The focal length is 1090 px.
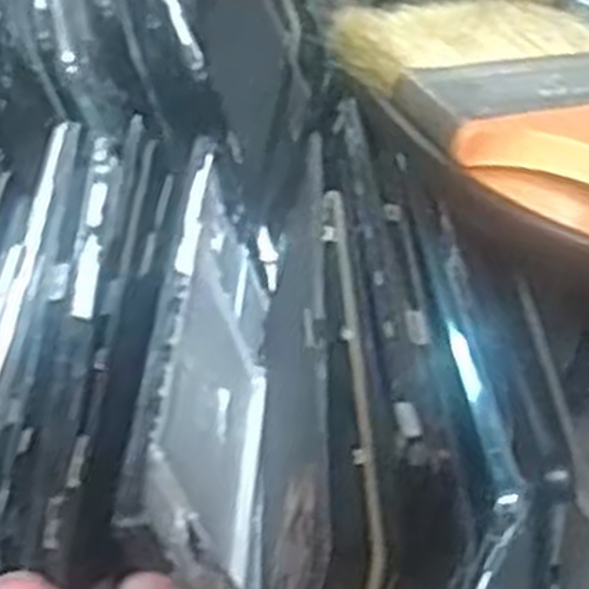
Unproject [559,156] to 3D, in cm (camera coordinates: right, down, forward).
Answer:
(6.6, -3.4, 26.8)

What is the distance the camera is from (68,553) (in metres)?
0.24

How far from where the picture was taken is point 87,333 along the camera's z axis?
274 millimetres

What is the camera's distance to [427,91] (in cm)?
28.0

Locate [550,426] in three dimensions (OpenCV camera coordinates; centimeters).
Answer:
(6.1, 3.1, 25.3)

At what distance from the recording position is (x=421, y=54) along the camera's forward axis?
295 millimetres

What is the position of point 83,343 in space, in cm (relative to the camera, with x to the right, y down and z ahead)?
(-5.0, 1.2, 27.2)

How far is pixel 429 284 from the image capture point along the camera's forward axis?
0.946 ft

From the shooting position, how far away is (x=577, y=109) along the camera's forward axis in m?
0.28

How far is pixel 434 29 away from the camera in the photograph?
0.31 meters

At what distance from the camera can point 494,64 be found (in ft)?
0.97

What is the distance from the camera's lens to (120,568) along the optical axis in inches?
9.63

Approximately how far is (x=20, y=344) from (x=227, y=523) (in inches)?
3.05

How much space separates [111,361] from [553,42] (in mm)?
156
